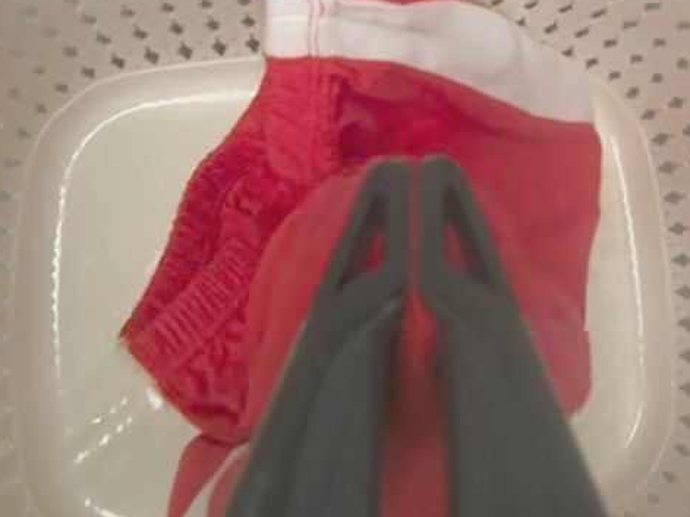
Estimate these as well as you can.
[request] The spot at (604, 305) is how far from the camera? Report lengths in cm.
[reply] 30.4 centimeters
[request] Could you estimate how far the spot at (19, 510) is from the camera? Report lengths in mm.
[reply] 269 millimeters
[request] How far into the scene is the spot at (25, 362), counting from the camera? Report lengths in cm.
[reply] 28.3 centimeters
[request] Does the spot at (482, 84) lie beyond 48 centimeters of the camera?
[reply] no
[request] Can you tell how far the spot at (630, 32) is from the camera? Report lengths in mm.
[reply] 243 millimeters
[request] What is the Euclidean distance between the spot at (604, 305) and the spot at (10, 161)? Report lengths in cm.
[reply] 23.4 centimeters
